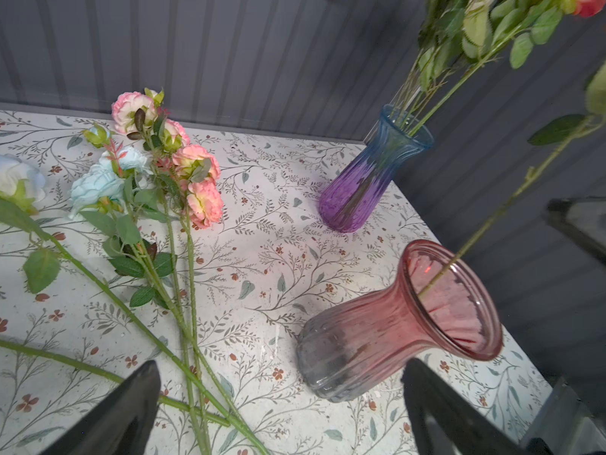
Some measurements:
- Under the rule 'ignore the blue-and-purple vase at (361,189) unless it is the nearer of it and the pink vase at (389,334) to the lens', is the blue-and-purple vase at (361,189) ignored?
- Yes.
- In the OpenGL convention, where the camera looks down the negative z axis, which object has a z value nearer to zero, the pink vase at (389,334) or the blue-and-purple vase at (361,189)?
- The pink vase.
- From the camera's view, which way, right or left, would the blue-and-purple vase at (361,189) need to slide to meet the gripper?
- Left.
